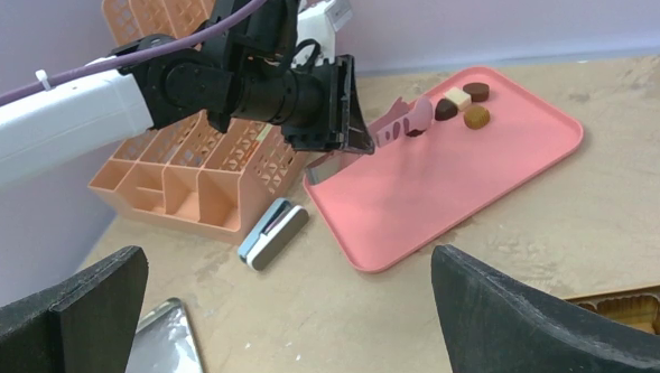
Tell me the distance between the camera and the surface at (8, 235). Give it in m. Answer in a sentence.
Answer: The surface at (8, 235) sits about 0.751 meters away.
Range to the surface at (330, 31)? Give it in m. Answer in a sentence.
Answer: That's 0.501 meters.
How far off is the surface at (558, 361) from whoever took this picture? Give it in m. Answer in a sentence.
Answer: The camera is 0.080 meters from the surface at (558, 361).
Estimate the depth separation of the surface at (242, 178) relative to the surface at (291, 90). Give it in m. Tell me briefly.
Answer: Around 0.172 meters, I think.
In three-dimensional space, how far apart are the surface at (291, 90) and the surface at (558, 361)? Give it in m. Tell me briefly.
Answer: About 0.409 meters apart.
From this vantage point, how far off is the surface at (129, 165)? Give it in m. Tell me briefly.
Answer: About 0.771 meters from the camera.
